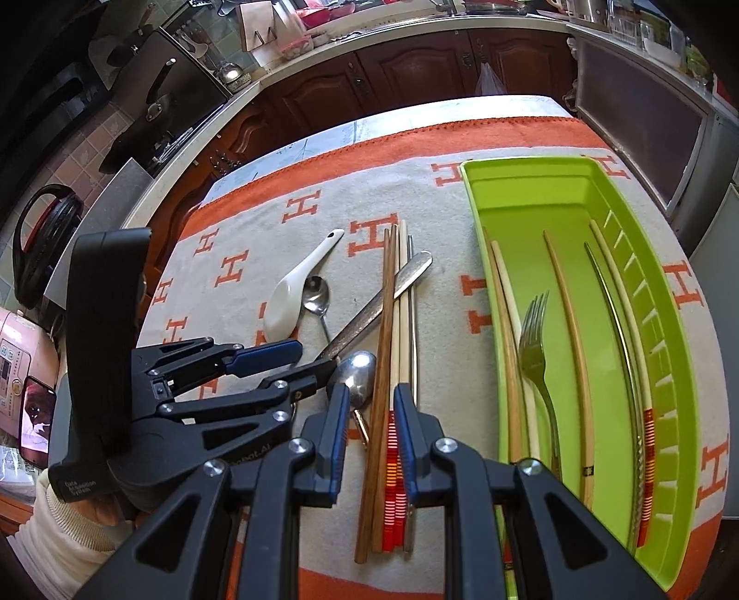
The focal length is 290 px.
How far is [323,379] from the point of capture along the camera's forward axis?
179mm

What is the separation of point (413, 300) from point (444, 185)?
128 millimetres

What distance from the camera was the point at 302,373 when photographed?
16.2 centimetres

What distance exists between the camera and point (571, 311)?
148 millimetres

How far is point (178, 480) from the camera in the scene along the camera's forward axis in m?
0.07

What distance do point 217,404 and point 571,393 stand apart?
19.0cm

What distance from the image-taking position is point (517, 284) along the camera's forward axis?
173mm

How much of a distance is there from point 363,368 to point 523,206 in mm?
184

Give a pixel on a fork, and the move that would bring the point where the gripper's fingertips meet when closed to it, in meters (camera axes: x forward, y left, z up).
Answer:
[536, 341], offset (0.011, -0.093, 0.023)

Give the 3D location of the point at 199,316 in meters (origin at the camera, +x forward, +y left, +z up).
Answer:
(0.283, 0.196, 0.002)

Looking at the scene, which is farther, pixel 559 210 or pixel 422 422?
pixel 559 210

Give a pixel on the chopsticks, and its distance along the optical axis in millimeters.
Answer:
(383, 323), 194 millimeters

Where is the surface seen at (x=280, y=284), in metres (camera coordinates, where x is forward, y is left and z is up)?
(0.225, 0.074, 0.029)

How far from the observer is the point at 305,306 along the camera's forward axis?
0.742ft

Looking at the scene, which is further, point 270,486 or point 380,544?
point 380,544

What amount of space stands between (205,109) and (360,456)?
112.9cm

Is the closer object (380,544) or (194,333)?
(380,544)

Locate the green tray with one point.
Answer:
(545, 203)

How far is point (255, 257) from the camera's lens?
288 millimetres

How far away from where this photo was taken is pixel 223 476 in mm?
64
